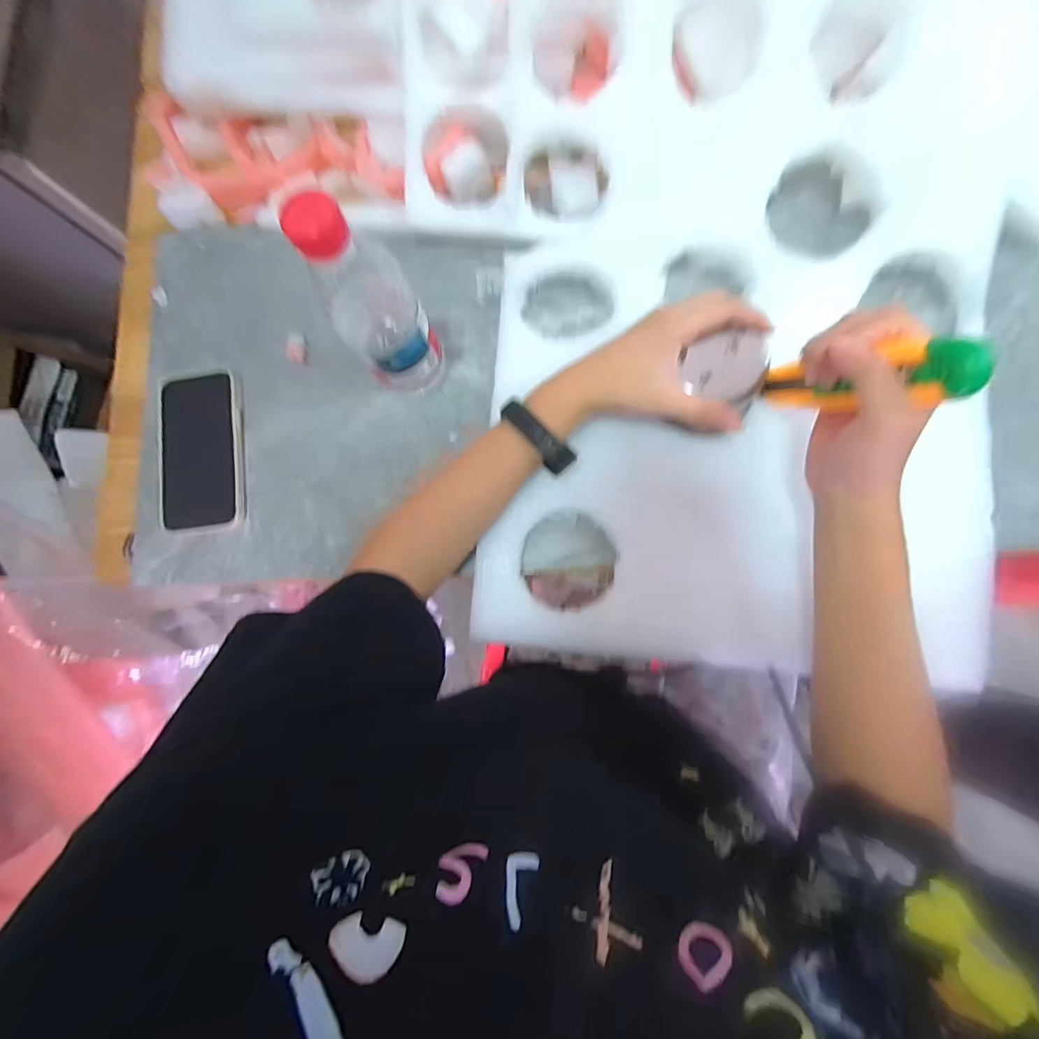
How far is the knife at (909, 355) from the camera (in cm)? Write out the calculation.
Edge pixels: (763, 378), (994, 365)
Actual span across the line of sight: about 13.3 cm
Span in the image = sqrt((994 - 763)^2 + (378 - 365)^2) = 231 px
Focal length: about 450 px
Depth = focal length * actual span / span in the image = 450 * 13.3 / 231 = 25.9 cm
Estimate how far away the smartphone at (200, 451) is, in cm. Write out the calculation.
Edge pixels: (197, 375), (202, 530)
Actual span across the line of sight: about 14.3 cm
Span in the image = sqrt((202 - 197)^2 + (530 - 375)^2) = 155 px
Depth = focal length * actual span / span in the image = 450 * 14.3 / 155 = 41.5 cm
